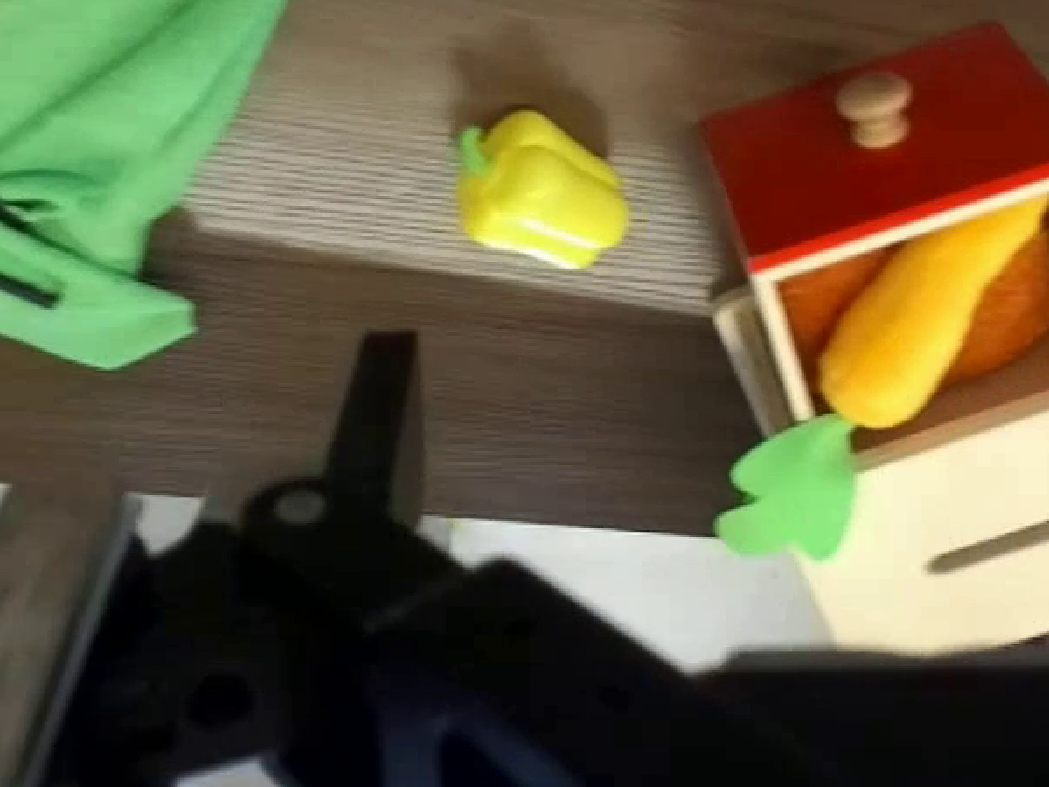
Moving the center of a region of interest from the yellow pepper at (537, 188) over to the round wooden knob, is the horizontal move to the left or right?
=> Right.
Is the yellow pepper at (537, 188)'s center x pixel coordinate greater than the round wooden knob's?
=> No.
